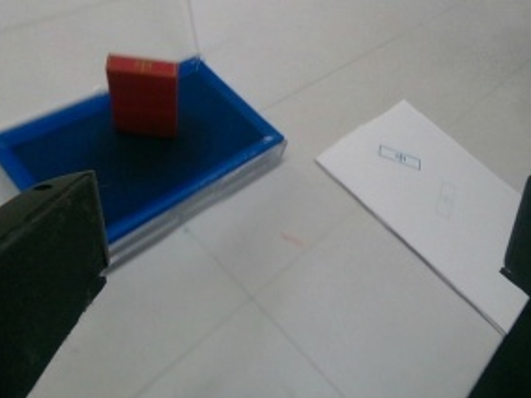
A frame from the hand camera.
<question>For a narrow frame that holds only half the photo, right or left, which half should go in so the small red rectangular block at x=143, y=96 is included?</question>
<answer>Left</answer>
<question>On which side should I place a label so it stays clear of the small red rectangular block at x=143, y=96, right or left?</question>
<answer>Right</answer>
